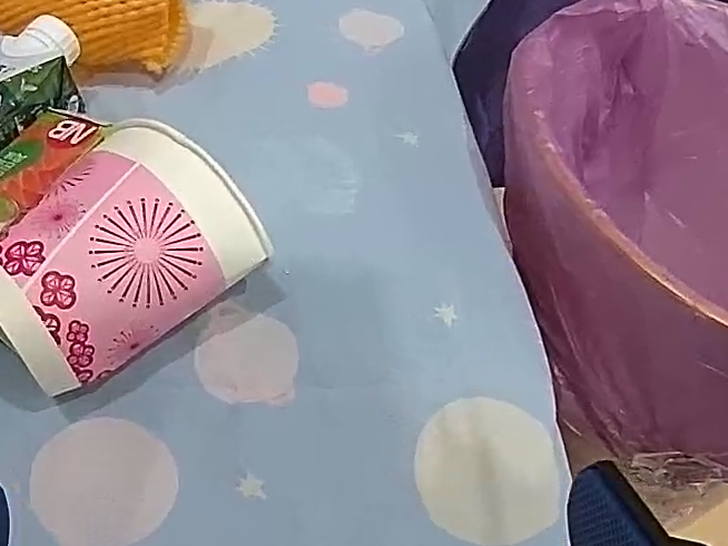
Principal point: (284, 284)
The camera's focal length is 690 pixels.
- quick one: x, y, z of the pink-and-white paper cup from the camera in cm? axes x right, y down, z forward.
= (-4.5, -1.5, 20.3)
